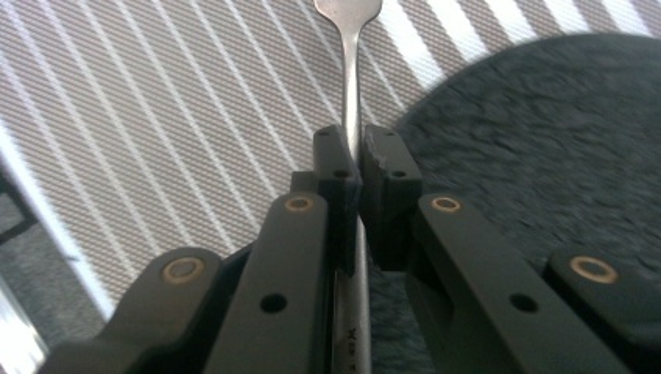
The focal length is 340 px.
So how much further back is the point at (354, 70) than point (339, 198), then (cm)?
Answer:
3.6 centimeters
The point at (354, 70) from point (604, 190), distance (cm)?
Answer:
11.1 centimeters
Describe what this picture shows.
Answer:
A dark two-finger gripper is at a slim metal utensil, with a striped woven mat and a dark, textured round plate below.
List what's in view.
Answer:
gripper, metal utensil, dark round plate, striped mat
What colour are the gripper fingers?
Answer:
The gripper fingers are dark grey, nearly black.
